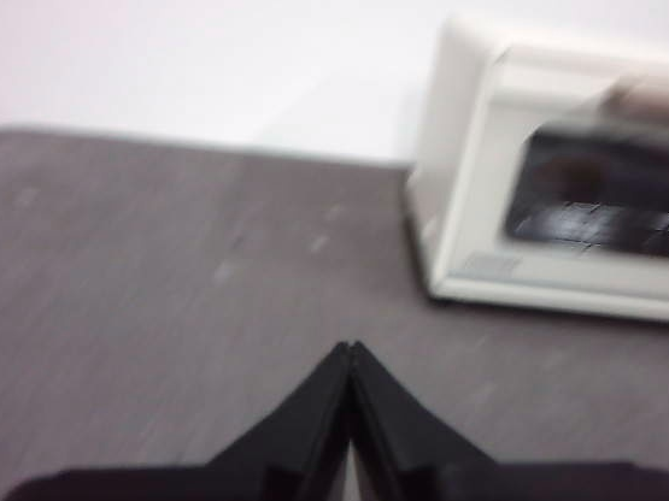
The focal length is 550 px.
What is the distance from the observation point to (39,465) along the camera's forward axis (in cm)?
27.7

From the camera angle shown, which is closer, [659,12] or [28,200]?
[28,200]

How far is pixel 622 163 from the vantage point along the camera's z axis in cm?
37.3

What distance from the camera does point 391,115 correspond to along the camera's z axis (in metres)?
0.735

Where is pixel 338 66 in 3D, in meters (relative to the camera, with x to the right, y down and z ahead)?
(0.005, -0.236, 0.704)

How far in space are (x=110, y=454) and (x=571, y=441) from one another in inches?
10.43

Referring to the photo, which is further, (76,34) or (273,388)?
(76,34)

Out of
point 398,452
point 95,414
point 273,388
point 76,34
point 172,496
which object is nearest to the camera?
point 172,496

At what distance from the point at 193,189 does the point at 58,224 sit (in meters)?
0.148

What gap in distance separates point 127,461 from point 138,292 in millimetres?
163

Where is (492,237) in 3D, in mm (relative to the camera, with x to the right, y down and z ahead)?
(117, -9, 403)

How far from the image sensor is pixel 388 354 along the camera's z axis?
1.273ft

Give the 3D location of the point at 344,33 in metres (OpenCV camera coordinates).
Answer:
(0.012, -0.272, 0.685)

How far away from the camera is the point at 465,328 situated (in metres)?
0.429

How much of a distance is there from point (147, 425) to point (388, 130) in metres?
0.540

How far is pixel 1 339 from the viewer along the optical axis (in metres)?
0.356

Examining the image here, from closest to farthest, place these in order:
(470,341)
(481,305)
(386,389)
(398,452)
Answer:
(398,452), (386,389), (470,341), (481,305)

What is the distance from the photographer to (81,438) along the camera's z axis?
0.294 m

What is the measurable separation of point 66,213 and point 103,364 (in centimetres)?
23.0

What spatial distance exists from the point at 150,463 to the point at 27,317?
0.160 m

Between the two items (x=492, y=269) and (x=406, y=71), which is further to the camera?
(x=406, y=71)

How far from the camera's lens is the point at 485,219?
39.6cm

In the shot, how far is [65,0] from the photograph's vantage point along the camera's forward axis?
656 mm
